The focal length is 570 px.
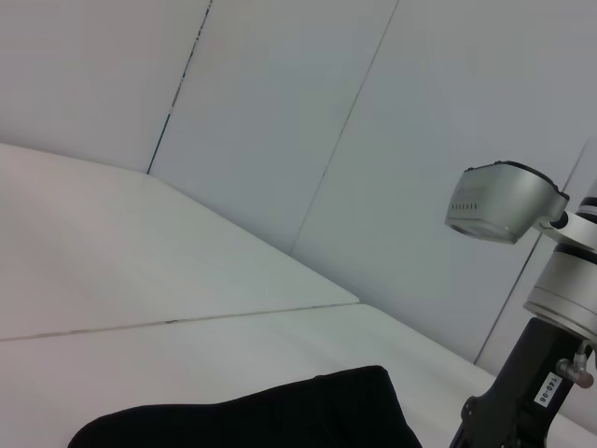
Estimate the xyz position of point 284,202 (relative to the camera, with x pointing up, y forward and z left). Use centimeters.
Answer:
(4.8, 105.9, 1.4)

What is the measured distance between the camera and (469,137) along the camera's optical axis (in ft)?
3.00

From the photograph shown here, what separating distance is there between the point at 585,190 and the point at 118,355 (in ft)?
2.28

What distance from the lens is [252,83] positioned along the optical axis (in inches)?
43.45

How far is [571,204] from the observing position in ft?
2.77

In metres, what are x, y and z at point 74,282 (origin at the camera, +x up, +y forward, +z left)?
(-0.053, 0.558, 0.212)

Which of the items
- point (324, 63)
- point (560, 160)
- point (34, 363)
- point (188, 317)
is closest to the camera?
point (34, 363)

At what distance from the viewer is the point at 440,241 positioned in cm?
92.4

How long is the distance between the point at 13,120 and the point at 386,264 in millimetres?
669

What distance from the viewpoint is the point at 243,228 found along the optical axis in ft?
3.60

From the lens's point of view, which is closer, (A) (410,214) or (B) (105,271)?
(B) (105,271)

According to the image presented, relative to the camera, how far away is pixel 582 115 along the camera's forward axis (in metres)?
0.84

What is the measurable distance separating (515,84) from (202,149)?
0.59 meters

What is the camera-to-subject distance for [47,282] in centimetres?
53.3

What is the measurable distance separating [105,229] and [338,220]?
417 mm

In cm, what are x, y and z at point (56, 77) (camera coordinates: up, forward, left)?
(25.8, 98.1, 40.3)

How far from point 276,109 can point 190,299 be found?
53.9 centimetres

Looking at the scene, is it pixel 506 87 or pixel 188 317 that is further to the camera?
pixel 506 87

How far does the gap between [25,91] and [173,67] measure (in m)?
0.29

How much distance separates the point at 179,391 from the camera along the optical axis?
0.45 meters

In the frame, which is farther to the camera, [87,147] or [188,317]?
[87,147]

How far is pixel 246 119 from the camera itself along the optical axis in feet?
3.63

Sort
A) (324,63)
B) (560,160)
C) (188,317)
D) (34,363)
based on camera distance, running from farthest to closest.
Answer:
(324,63)
(560,160)
(188,317)
(34,363)
